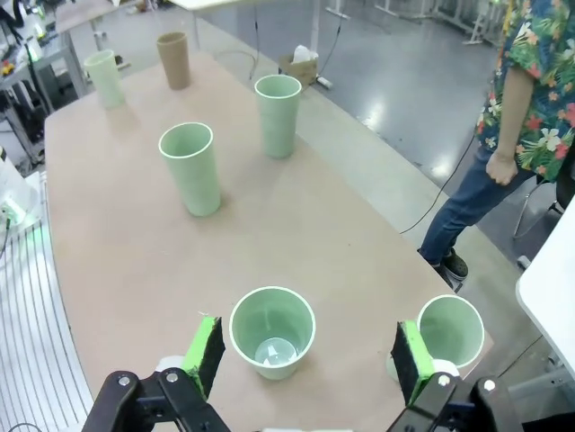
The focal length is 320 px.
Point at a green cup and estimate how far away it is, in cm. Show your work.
Pixel: (194, 135)
Edge pixels: (171, 172), (215, 166)
Apparent span = √((215 - 171)² + (172 - 166)²) = 44 px
Actual span ≈ 7.2 cm
Distance = focal length × actual span / apparent span = 320 × 7.2 / 44 = 52.4 cm
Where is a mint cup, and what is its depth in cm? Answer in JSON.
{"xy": [450, 323], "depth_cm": 35.5}
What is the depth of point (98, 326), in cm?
46.6
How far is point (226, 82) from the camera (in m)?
0.875
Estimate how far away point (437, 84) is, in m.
2.627
